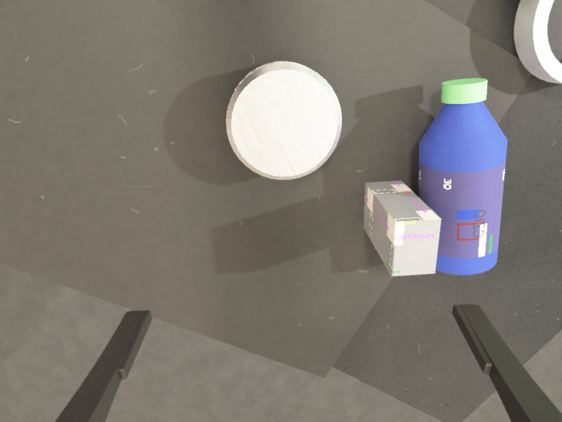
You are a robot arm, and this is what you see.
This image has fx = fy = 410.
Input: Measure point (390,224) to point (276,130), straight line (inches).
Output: 4.2 inches
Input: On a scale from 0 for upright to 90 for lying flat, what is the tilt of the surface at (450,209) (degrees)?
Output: 54 degrees
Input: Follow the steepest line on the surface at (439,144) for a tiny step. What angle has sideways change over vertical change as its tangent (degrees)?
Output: 28 degrees
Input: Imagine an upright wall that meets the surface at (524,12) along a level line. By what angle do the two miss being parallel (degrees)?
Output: 0 degrees
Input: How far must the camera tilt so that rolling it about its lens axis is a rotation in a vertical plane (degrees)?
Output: 67 degrees
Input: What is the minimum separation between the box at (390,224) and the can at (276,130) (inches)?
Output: 1.9 inches
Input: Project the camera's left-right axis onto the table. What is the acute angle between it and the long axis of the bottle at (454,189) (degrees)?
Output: 83 degrees
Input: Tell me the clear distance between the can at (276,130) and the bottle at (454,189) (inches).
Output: 2.5 inches
